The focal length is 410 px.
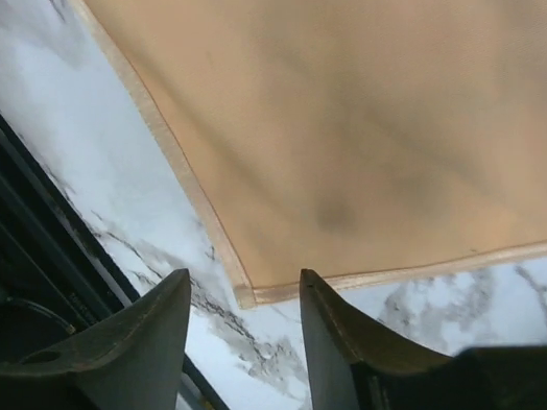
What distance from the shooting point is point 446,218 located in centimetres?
16.2

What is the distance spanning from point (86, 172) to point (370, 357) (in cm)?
15.7

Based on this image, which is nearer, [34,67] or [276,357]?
[34,67]

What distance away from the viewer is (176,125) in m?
0.160

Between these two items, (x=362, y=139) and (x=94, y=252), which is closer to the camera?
(x=362, y=139)

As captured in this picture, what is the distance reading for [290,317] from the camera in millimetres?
211

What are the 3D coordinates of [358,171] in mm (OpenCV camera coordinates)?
(32, -13, 157)

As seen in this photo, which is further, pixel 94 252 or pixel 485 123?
pixel 94 252

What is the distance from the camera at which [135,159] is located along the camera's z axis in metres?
0.173

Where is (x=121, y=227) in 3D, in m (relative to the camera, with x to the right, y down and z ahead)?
(-0.074, 0.011, 0.197)

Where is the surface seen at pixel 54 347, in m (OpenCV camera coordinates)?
(-0.043, 0.028, 0.078)

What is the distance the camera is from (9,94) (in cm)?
16.7

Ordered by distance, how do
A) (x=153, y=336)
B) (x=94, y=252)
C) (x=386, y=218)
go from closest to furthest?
(x=153, y=336) < (x=386, y=218) < (x=94, y=252)

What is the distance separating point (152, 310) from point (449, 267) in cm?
12.8

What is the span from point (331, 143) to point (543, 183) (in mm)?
76

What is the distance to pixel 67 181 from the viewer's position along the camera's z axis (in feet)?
0.614

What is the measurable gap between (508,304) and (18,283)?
0.248m

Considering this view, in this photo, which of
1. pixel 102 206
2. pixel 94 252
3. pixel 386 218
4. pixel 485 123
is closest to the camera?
pixel 485 123

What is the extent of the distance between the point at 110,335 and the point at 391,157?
11.2cm

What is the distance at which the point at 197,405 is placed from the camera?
0.289 metres

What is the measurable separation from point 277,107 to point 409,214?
6.7cm

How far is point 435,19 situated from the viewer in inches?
4.91

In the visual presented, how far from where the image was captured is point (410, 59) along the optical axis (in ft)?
0.434
